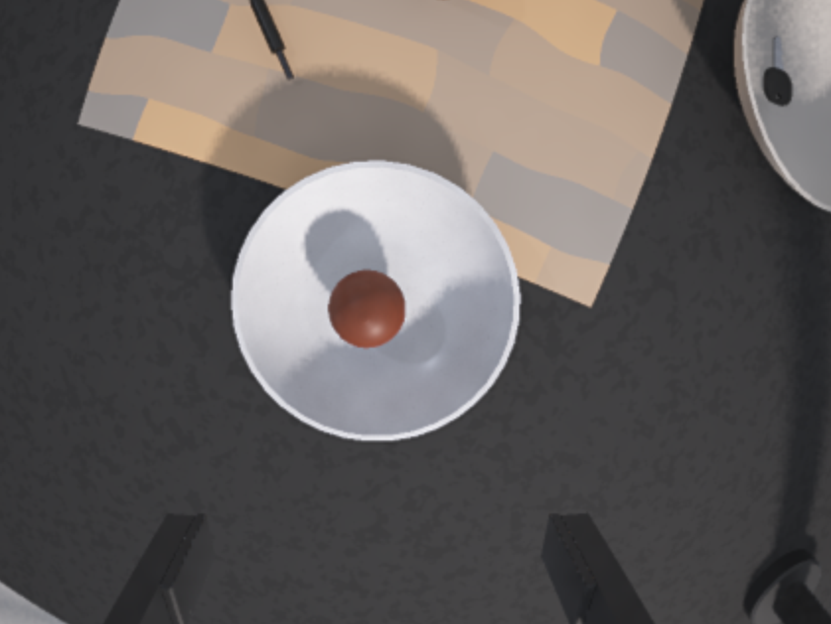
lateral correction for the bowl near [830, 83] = right
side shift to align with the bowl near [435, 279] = 3.1 cm to the right
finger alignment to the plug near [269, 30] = 5.7 cm to the left; 16.4 cm up
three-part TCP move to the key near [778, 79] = 25.3 cm to the right; 16.5 cm up; 16.8 cm forward
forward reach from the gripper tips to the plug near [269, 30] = 17.6 cm
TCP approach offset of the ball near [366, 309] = 14.5 cm
